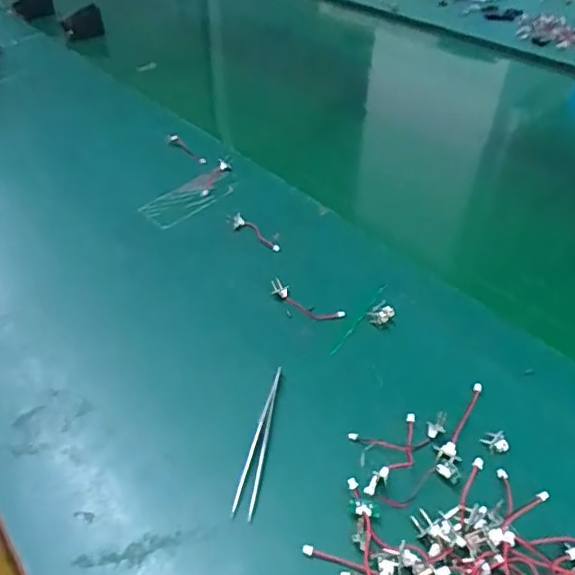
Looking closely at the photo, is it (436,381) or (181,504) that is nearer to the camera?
(181,504)

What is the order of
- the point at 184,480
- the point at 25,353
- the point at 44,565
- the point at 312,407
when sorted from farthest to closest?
the point at 25,353 → the point at 312,407 → the point at 184,480 → the point at 44,565

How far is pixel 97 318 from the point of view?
0.438 meters

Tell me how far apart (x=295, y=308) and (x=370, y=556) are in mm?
194

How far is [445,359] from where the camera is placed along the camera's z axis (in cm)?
39.2

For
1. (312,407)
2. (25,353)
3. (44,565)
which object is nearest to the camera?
(44,565)

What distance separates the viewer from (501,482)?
1.055 ft

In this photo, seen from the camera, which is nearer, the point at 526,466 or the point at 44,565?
the point at 44,565

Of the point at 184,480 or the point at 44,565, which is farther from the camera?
the point at 184,480

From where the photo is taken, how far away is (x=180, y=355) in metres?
0.407

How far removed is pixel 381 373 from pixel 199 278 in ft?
0.599

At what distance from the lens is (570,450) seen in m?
0.339

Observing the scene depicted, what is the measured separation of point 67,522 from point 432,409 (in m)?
0.227

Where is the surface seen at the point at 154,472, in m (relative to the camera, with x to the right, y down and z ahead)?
(-0.079, 0.110, 0.327)

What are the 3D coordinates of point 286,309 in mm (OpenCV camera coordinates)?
(-1, 17, 430)

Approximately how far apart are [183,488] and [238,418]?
0.178 ft

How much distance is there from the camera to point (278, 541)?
0.292 meters

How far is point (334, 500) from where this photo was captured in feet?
1.012

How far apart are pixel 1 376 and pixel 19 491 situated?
0.098 m

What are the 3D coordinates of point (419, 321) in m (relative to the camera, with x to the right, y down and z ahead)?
(0.099, 0.026, 0.422)

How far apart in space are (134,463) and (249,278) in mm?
185

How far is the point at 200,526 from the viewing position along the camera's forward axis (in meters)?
0.299

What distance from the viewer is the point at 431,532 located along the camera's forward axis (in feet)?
0.963
